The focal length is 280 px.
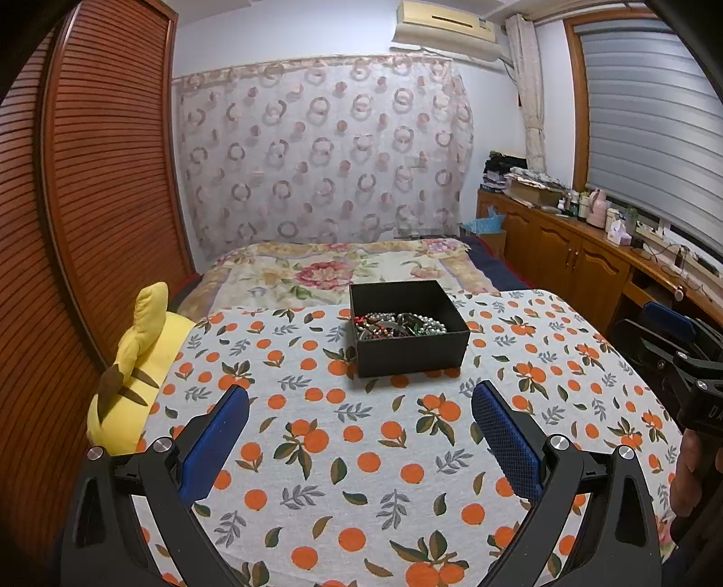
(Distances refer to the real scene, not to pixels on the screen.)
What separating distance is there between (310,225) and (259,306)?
4.234 ft

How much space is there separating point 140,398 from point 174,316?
9.39 inches

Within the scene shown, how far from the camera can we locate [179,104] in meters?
1.342

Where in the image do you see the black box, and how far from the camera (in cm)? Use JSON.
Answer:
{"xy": [409, 328], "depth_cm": 35.2}

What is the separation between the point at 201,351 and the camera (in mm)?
349

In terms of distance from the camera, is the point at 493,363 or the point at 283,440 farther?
the point at 493,363

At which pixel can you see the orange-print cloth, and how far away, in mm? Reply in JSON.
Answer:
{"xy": [362, 474], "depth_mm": 213}

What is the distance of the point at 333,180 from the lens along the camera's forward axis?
6.309 feet

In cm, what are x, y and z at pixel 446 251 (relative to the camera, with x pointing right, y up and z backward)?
(44.5, 29.4, -139.3)

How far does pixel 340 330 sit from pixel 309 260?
1002 mm

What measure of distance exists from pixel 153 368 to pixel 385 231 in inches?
78.39

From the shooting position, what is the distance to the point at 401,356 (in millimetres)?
300

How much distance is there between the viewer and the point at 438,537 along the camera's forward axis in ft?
0.516

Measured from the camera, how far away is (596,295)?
107.1 centimetres

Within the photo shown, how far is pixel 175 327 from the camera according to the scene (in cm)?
52.7

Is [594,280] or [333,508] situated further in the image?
[594,280]

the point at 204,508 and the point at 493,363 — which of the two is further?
the point at 493,363

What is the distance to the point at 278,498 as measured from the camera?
18.9 centimetres

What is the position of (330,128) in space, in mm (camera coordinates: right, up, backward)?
(-222, 1304, -1714)
